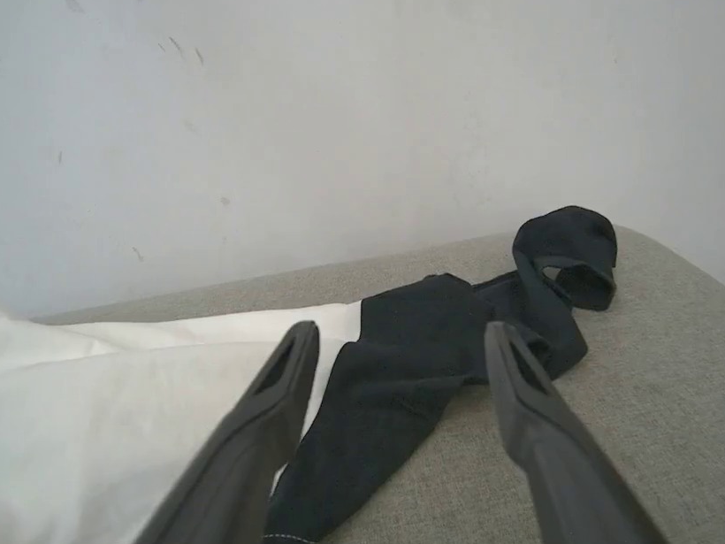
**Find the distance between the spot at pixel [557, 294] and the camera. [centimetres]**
29.4 centimetres

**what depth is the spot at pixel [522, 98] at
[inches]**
18.4 inches

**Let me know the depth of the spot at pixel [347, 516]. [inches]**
7.8 inches

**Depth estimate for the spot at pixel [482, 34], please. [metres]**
0.434 metres

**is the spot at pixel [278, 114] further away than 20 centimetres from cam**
Yes

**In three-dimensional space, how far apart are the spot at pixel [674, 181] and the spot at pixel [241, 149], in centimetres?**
52.4 centimetres

